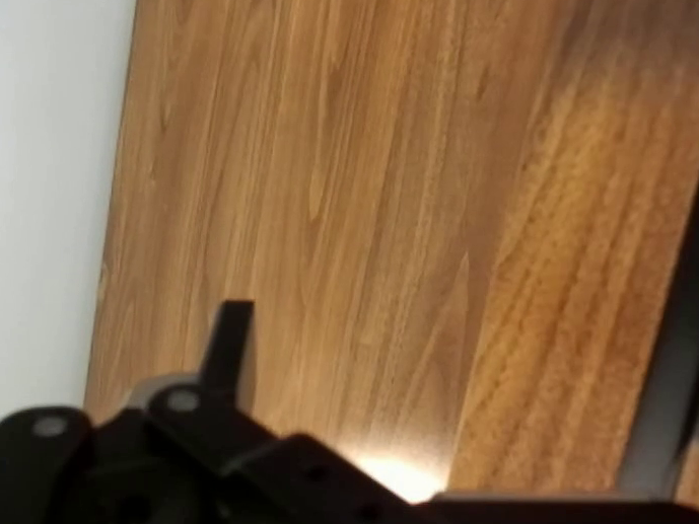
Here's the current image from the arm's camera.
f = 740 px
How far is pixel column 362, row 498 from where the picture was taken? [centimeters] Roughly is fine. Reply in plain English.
Seen from the camera, pixel column 362, row 498 lies at a depth of 9 centimeters.
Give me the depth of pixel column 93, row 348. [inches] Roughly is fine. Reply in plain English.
In camera coordinates, pixel column 93, row 348 has a depth of 33 inches.
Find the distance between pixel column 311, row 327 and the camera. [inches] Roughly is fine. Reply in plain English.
Pixel column 311, row 327 sits 21 inches from the camera.
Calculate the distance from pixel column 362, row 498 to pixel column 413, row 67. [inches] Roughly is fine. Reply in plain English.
A straight line from pixel column 362, row 498 to pixel column 413, row 67 would be 16 inches long.
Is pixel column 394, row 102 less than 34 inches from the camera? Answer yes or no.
yes
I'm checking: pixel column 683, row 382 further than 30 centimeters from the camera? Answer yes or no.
no
